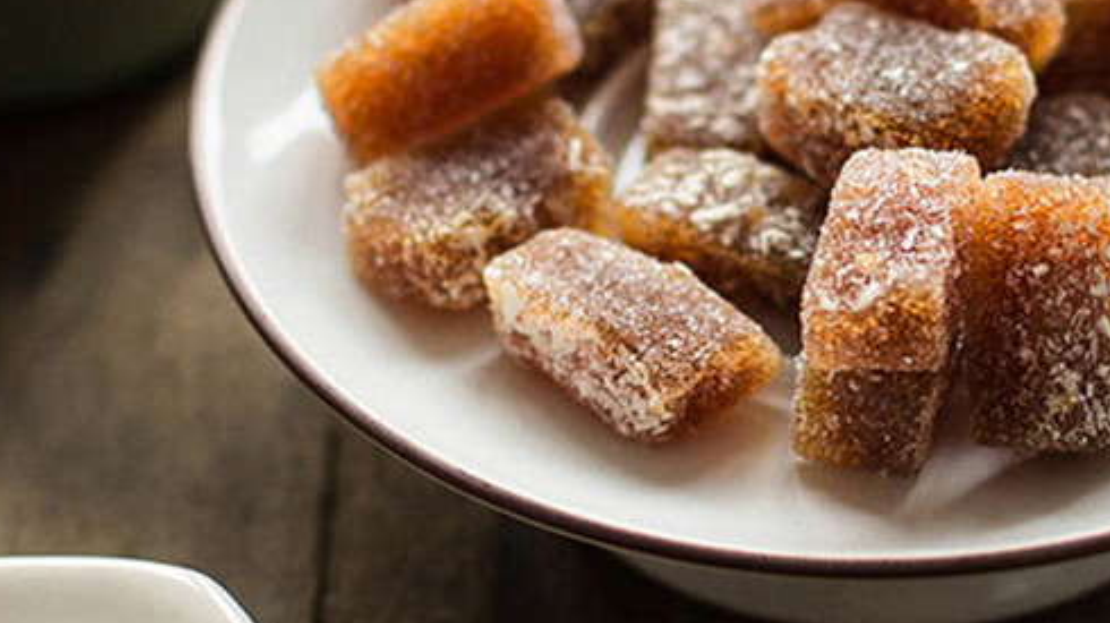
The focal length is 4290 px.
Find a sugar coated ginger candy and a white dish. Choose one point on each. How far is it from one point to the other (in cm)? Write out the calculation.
Sugar coated ginger candy: at (884, 309), depth ≈ 38.5 cm
White dish: at (741, 461), depth ≈ 39.7 cm
Gap in the image plane ≈ 2.0 cm
Depth gap = 39.7 - 38.5 = 1.2 cm
Total distance = √(gap in the image plane² + depth gap²) = √(2.0² + 1.2²) = 2.3 cm
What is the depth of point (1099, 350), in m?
0.39
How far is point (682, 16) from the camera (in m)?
0.44
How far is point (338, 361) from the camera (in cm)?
40.5
